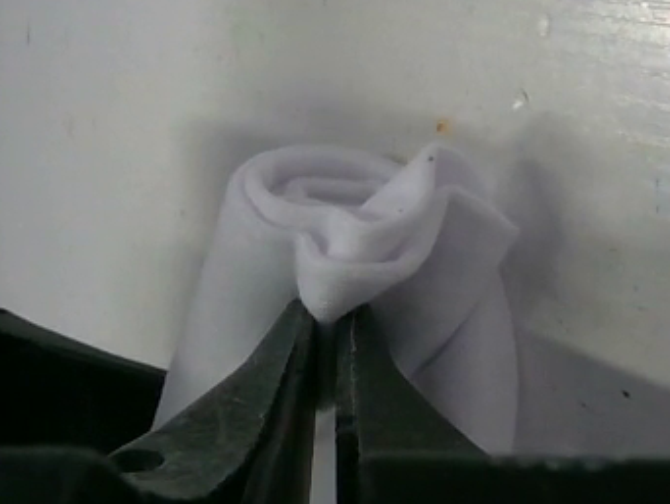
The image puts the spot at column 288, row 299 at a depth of 5.9 inches.
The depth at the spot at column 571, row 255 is 5.3 inches.
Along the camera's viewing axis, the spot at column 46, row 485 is 1.3 inches out.
